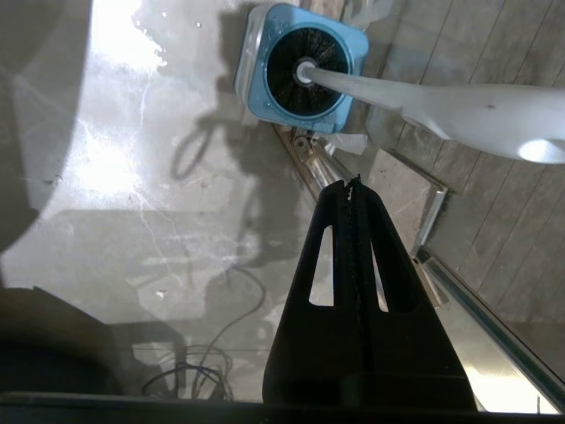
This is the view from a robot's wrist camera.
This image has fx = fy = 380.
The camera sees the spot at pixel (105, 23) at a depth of 446 millimetres.
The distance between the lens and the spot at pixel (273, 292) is 659 millimetres.
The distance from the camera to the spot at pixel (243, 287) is 639 millimetres.
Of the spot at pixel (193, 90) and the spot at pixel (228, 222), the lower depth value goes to the spot at pixel (193, 90).
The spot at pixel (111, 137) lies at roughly 495 millimetres from the camera.
